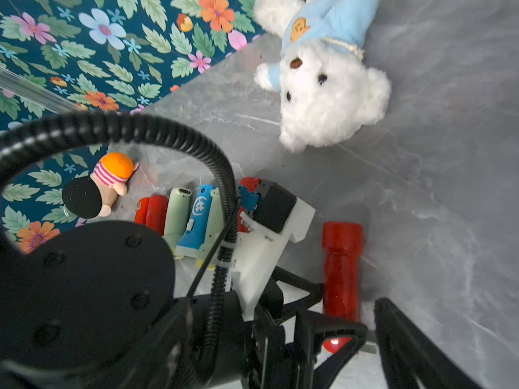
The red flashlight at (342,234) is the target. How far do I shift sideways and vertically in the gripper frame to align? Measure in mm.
66 mm right, then 64 mm down.
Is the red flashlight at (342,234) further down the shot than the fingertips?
No.
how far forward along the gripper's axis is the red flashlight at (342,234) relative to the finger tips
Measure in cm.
12.8 cm.
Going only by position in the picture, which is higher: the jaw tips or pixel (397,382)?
The jaw tips.
